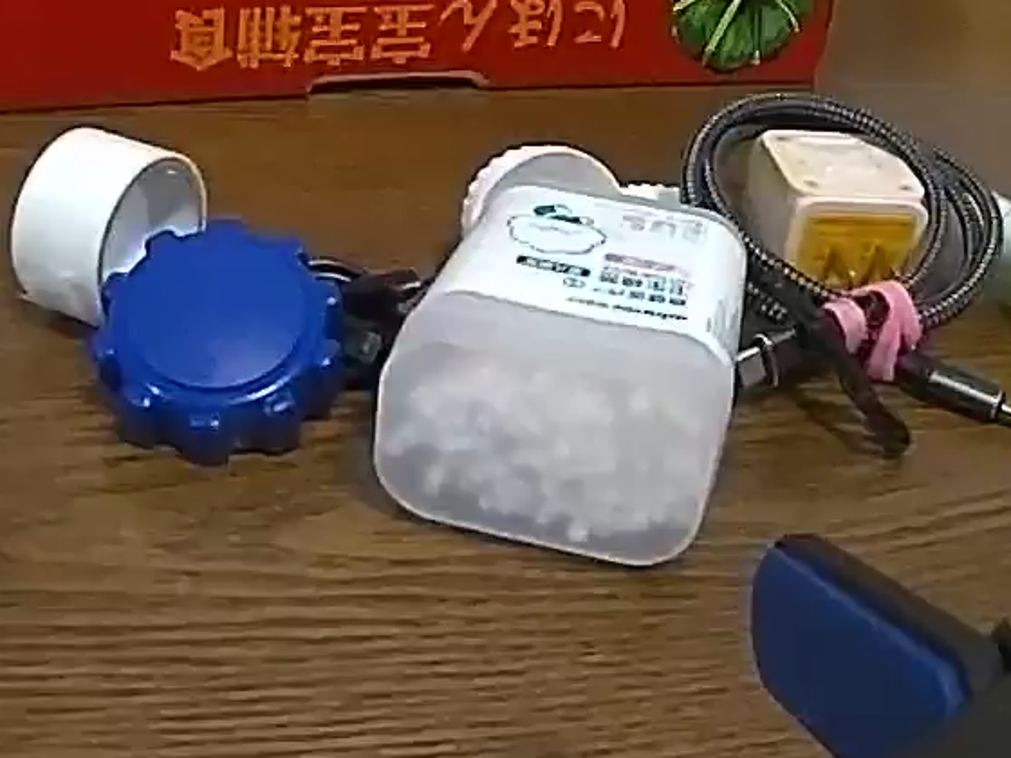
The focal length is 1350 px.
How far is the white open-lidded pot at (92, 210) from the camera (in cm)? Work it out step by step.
Real size ≈ 4.7 cm
Opposite edges: (18, 286), (163, 148)
Apparent size = √((163 − 18)² + (286 − 148)²) = 200 px
Distance = focal length × real size / apparent size = 1350 × 4.7 / 200 = 31.7 cm
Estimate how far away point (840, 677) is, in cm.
12.0
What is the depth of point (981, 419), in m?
0.295
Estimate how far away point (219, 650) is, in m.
0.233
